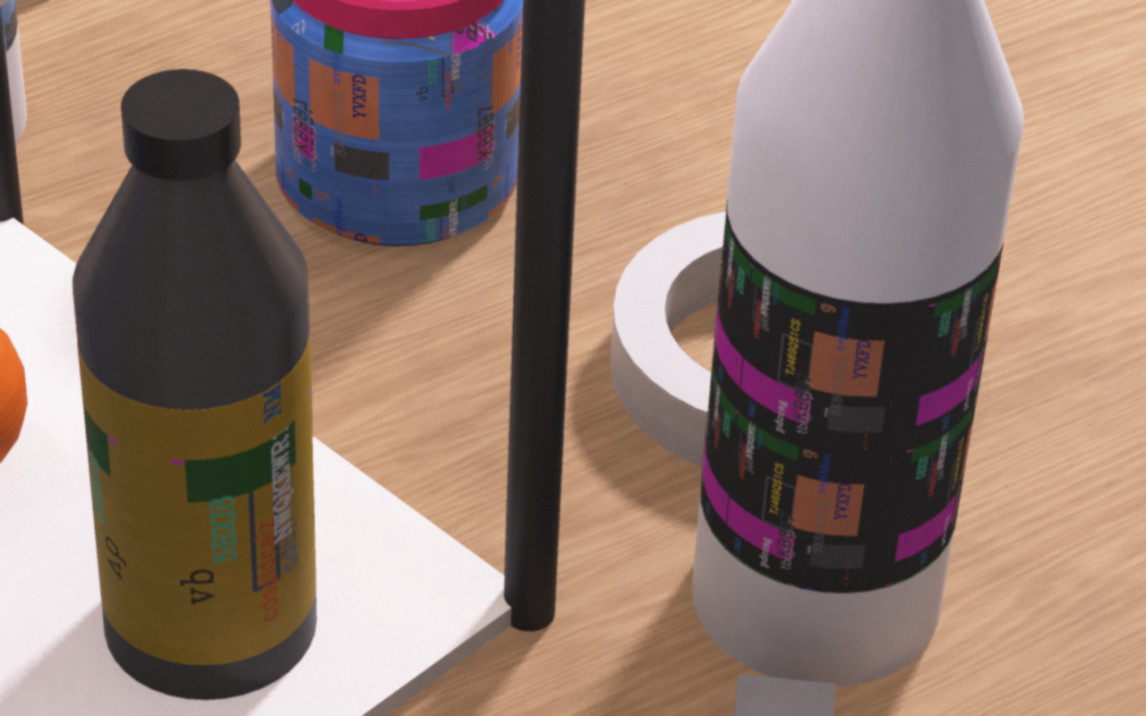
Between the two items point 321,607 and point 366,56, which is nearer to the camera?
point 321,607

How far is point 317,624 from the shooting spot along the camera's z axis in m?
0.905

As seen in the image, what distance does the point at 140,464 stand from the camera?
822mm

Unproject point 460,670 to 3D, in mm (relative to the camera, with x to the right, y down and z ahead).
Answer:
(-33, 92, 905)

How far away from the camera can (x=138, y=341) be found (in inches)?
31.22

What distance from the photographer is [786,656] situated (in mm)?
900

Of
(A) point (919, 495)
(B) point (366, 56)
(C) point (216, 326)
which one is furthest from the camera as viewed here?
(B) point (366, 56)

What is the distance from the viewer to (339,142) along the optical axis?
101.7 cm

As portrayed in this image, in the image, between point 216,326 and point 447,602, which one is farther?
point 447,602

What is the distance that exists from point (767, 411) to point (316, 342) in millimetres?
218

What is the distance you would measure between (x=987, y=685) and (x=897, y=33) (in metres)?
0.231

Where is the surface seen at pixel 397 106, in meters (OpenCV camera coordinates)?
(-0.058, -0.082, 1.002)

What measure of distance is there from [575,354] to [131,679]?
0.666 ft

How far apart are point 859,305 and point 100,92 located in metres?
0.398

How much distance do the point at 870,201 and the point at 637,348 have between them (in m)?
0.207

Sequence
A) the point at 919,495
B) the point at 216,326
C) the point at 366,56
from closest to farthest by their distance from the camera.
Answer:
1. the point at 216,326
2. the point at 919,495
3. the point at 366,56

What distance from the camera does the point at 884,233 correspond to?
0.790 metres

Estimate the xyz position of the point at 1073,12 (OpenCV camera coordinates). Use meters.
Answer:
(0.191, -0.132, 1.169)

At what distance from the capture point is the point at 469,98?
101.1 cm

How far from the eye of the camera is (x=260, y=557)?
85.0 cm

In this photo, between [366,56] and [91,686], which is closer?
[91,686]

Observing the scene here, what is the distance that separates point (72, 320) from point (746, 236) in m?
0.280

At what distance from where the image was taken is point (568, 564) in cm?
93.9
